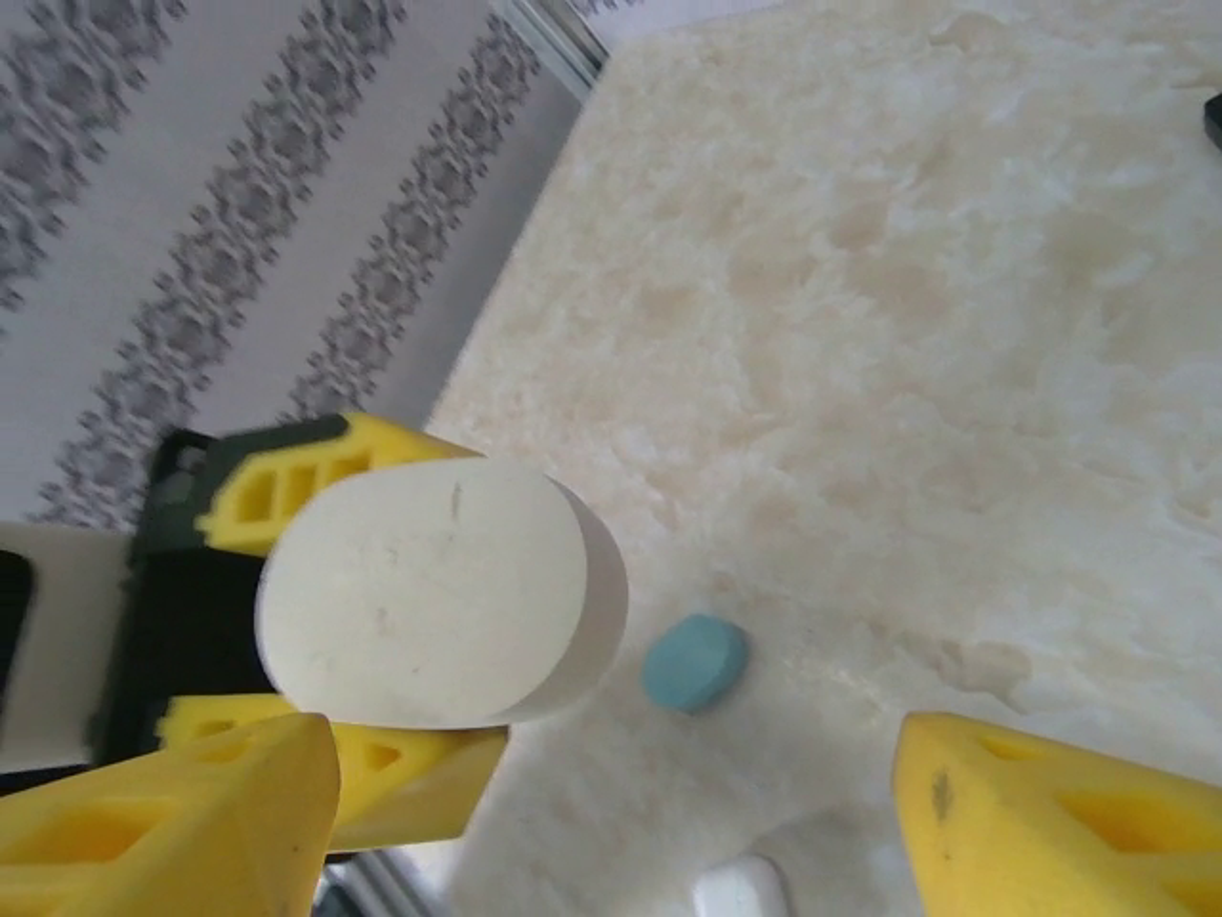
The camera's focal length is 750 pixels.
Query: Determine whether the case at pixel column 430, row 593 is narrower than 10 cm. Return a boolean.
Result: true
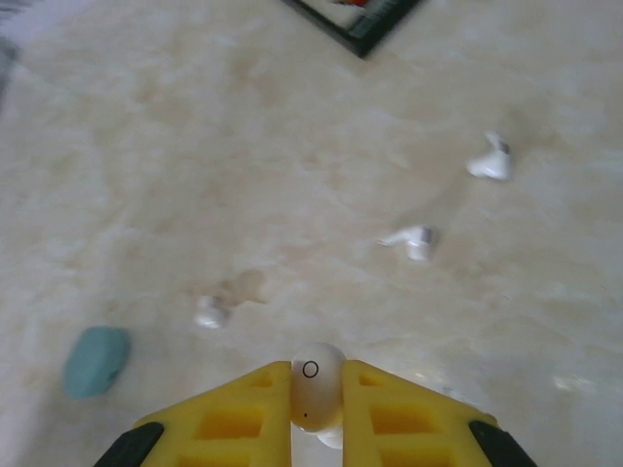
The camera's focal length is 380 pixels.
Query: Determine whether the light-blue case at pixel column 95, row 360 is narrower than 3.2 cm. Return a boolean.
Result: false
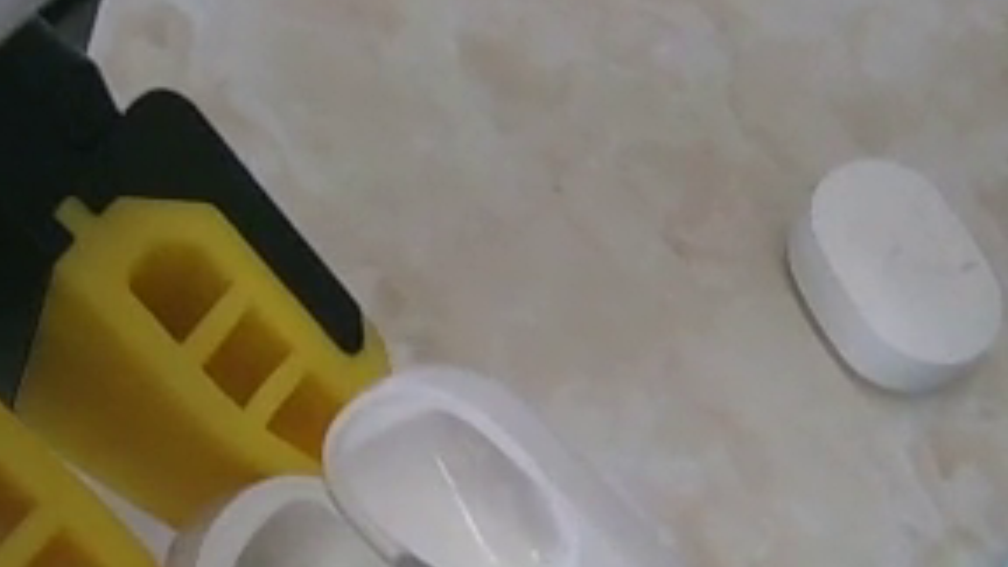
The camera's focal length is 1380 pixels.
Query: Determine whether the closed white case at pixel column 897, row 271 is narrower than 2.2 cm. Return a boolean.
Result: false
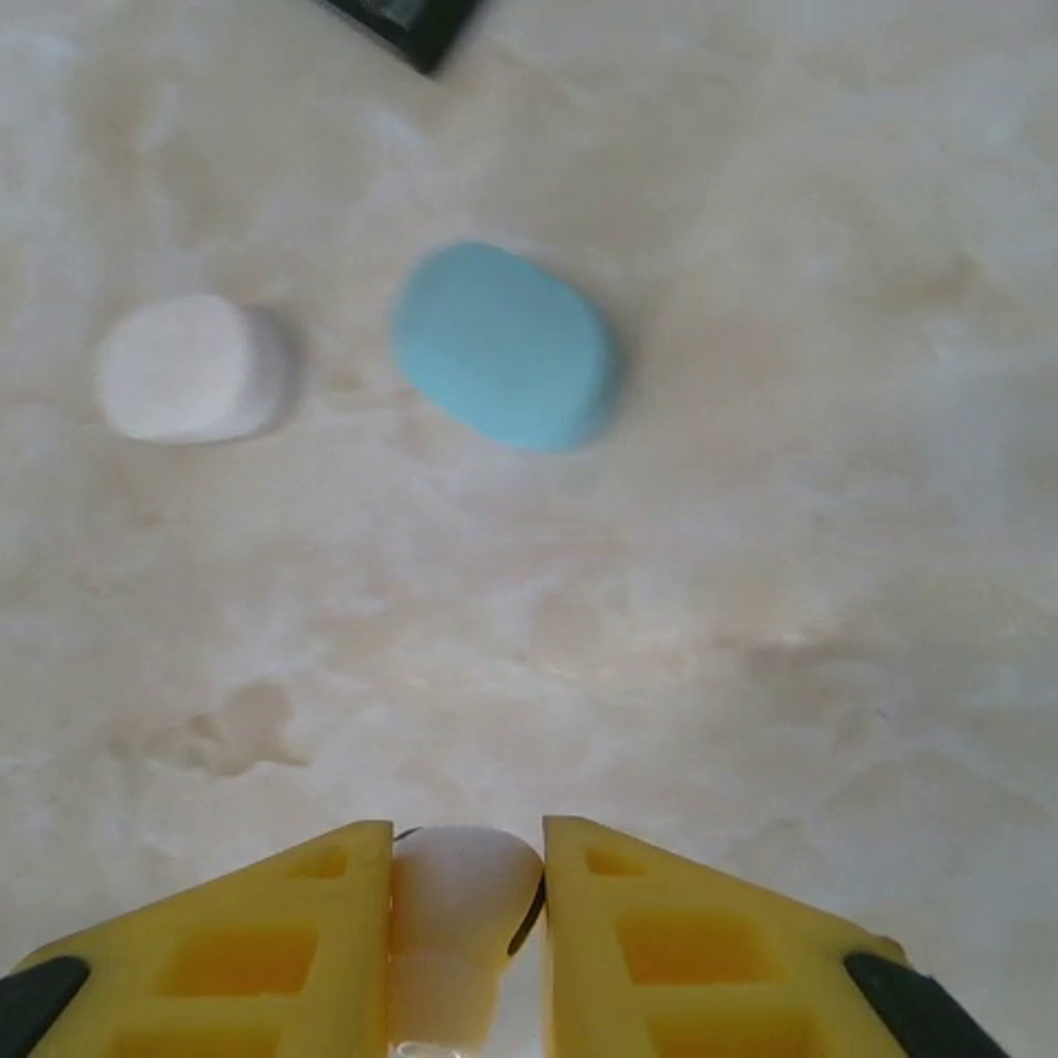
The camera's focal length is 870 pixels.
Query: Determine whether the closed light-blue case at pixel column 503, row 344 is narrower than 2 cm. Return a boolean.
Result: false
